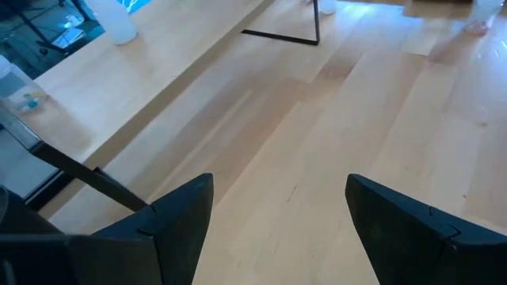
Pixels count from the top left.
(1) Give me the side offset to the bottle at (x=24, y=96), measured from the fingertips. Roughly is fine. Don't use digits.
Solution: ten inches to the left
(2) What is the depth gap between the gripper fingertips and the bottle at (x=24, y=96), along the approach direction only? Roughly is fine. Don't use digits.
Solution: seven inches
